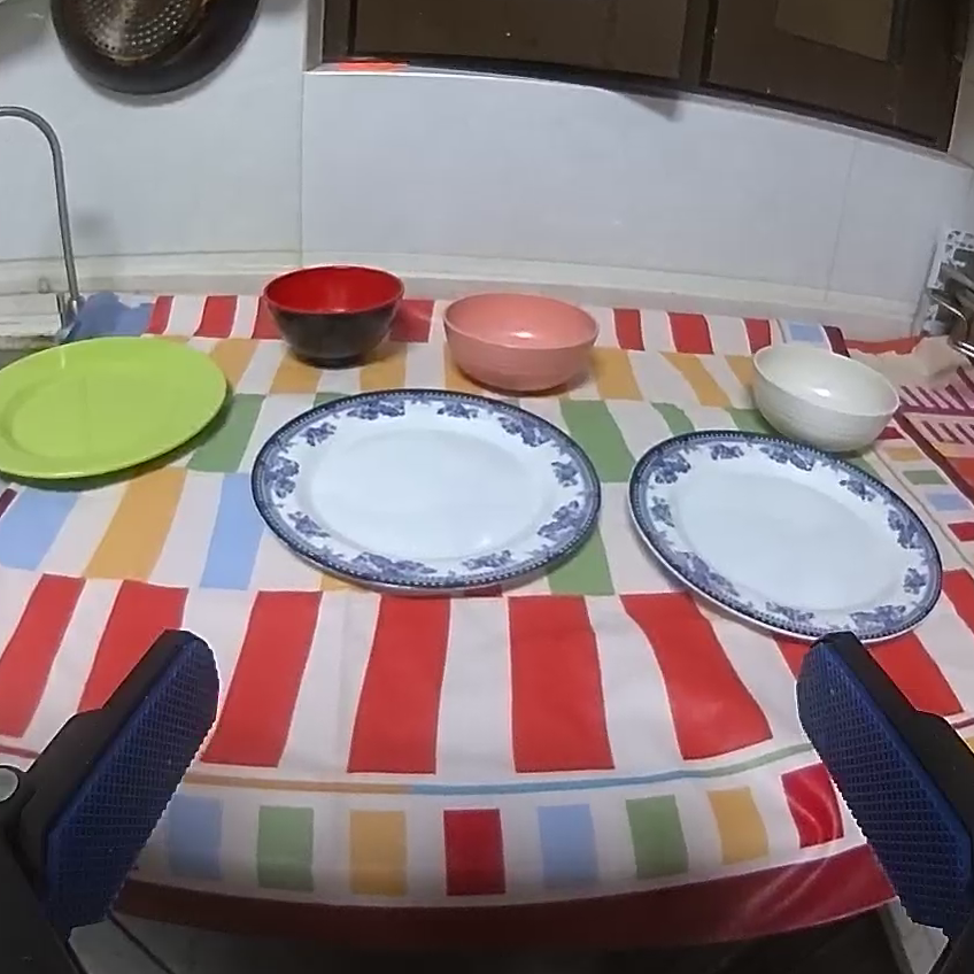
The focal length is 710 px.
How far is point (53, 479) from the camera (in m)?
0.381
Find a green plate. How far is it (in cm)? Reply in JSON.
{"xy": [85, 408], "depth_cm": 45.2}
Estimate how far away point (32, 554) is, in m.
0.324
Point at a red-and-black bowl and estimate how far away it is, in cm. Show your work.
Location: (322, 321)
Edges: (271, 315), (394, 315)
Size in pixels = 394 - 271 = 123 px
True size ≈ 9.4 cm
Distance from the camera = focal length × true size / size in pixels = 710 × 9.4 / 123 = 54.3 cm
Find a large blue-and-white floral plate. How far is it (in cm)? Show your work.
Location: (411, 492)
Edges: (253, 491), (598, 491)
Size in pixels = 598 - 253 = 345 px
True size ≈ 20.1 cm
Distance from the camera = focal length × true size / size in pixels = 710 × 20.1 / 345 = 41.4 cm
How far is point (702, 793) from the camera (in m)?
0.250
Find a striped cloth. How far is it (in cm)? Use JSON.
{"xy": [564, 756], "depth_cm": 26.4}
